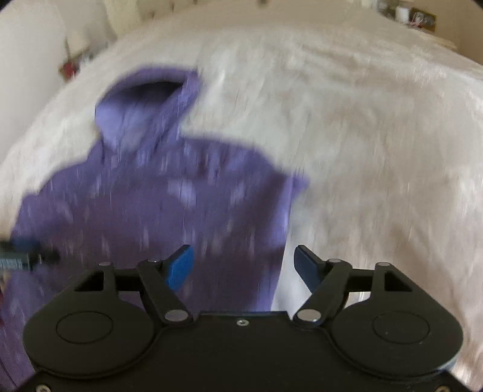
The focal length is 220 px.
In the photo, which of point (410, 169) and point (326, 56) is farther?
point (326, 56)

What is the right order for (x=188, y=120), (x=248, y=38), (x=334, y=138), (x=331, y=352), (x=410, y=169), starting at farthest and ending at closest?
(x=248, y=38) → (x=188, y=120) → (x=334, y=138) → (x=410, y=169) → (x=331, y=352)

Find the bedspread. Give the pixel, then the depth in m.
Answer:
(376, 135), 0.215 m

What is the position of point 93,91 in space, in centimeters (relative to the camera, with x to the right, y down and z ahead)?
(-51.4, -37.4, 56.1)

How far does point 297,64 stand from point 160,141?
31.0 centimetres

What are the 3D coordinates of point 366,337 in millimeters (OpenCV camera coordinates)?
(32, 35, 44)

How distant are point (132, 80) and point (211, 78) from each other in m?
0.17

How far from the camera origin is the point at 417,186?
0.538 ft

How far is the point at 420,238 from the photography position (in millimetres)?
143

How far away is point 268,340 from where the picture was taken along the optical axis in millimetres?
49

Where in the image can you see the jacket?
[150, 205]

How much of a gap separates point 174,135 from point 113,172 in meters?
0.11

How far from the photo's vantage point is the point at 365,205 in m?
0.18

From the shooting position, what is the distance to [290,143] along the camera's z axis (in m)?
0.27

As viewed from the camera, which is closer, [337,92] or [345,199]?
[345,199]

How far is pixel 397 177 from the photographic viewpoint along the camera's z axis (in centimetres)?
18.0

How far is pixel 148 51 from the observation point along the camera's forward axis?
0.66 metres

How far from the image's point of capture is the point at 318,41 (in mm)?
445

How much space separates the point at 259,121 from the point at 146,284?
283 millimetres
